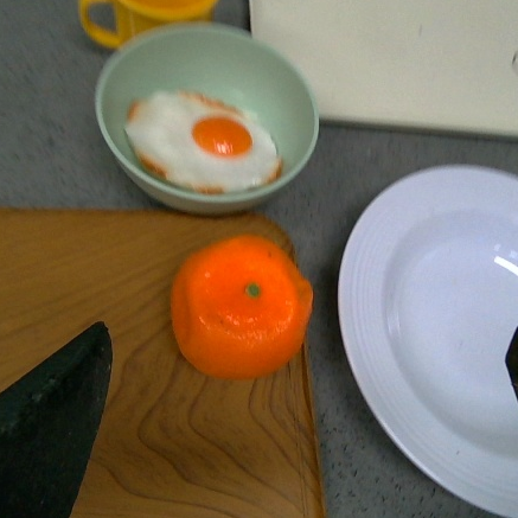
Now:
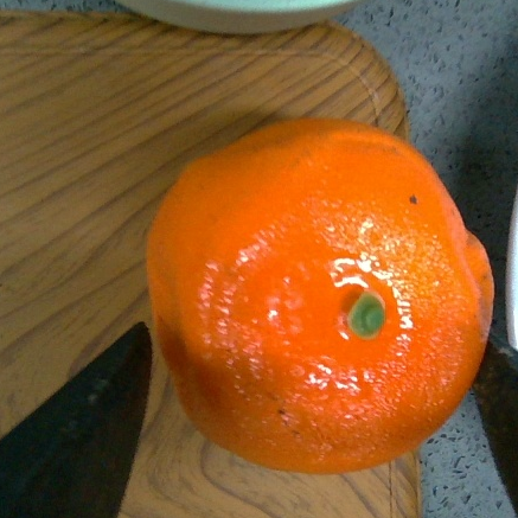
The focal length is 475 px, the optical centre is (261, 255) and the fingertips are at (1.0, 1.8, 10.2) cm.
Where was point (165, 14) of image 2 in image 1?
[180, 205]
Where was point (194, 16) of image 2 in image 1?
[193, 205]
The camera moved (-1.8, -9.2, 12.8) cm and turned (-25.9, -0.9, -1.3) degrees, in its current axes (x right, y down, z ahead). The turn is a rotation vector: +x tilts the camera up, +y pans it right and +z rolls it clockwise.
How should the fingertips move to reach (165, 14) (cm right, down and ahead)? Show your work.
Same point in image 1: (180, 205)
Lens distortion: small
With the camera's turn undone = (180, 205) rotated by (25.9, 0.9, 1.3) degrees = (179, -42)
Disparity in y = -42 − 14 = -56 px
Pixels from centre = -42 − 255 = -297 px
Depth = (focal length × move down − pixels from centre × move ahead) / disparity = (475 × (-9.2) − (-297) × 12.8) / (-56) = (-4370 − (-3801.6)) / (-56) = -568.4 / (-56) = 10.2 cm
Right of the camera = (x − centre x) × depth / focal length = (165 − 261) × 10.2 / 475 = -2.1 cm
Down from the camera = (y − centre y) × depth / focal length = (14 − 255) × 10.2 / 475 = -5.2 cm
From the fingertips = (right, down, depth) − fingertips = (-2.1, -5.2, 10.2) − (1.0, 1.8, 10.2) = (-3.1, -7.0, 0.0) cm
Between the fingers? no
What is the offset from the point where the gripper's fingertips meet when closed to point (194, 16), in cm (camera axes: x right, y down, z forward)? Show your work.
Same point in image 1: (193, 205)
Lens distortion: small
With the camera's turn undone = (193, 205) rotated by (25.9, 0.9, 1.3) degrees = (194, -42)
Disparity in y = -42 − 16 = -58 px
Pixels from centre = -42 − 255 = -297 px
Depth = (focal length × move down − pixels from centre × move ahead) / disparity = (475 × (-9.2) − (-297) × 12.8) / (-58) = (-4370 − (-3801.6)) / (-58) = -568.4 / (-58) = 9.8 cm
Right of the camera = (x − centre x) × depth / focal length = (194 − 261) × 9.8 / 475 = -1.4 cm
Down from the camera = (y − centre y) × depth / focal length = (16 − 255) × 9.8 / 475 = -4.9 cm
From the fingertips = (right, down, depth) − fingertips = (-1.4, -4.9, 9.8) − (1.0, 1.8, 10.2) = (-2.4, -6.7, -0.4) cm
Between the fingers? no
